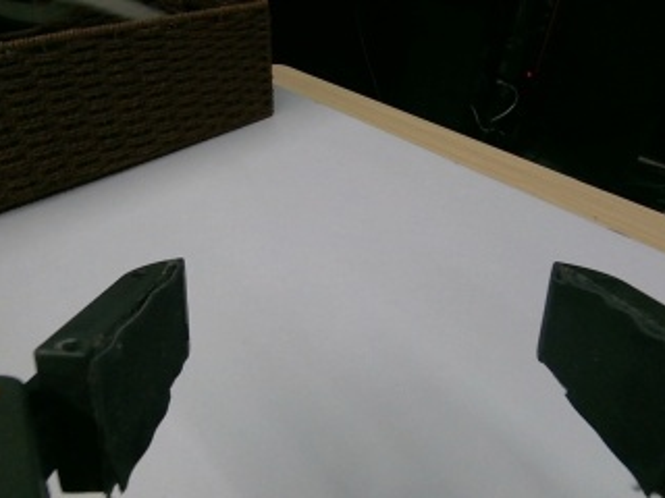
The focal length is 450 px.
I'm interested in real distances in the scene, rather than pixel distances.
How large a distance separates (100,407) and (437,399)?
0.723ft

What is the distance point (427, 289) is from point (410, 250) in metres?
0.04

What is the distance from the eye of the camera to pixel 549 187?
0.45 meters

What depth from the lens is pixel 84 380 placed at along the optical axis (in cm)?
6.2

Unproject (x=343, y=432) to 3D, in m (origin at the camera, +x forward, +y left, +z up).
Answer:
(0.238, -0.006, -0.097)

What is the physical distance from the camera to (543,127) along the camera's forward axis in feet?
5.40

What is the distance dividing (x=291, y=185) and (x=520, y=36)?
1.50m

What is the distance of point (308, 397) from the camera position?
0.830 ft

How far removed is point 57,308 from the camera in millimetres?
296

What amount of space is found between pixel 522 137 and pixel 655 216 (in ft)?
4.75

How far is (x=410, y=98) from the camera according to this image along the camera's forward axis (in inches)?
70.71

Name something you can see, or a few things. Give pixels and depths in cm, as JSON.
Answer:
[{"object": "basket wall", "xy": [69, 115], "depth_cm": 36.4}]

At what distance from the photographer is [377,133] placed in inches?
19.21

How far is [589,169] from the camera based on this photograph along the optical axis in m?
1.58

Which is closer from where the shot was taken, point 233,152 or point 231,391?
point 231,391

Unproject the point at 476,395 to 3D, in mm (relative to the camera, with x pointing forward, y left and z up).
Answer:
(257, -81, -83)

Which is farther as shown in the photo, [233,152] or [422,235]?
[233,152]

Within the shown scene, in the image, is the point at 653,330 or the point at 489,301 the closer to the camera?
the point at 653,330
